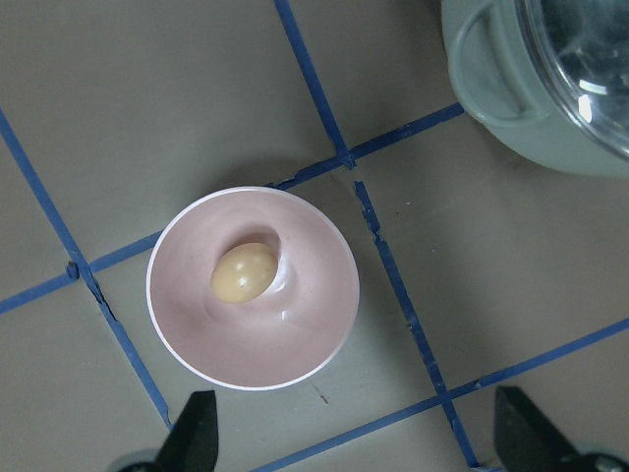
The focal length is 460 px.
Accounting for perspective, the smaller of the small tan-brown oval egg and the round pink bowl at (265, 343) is the small tan-brown oval egg.
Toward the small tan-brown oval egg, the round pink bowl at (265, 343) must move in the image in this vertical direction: up.
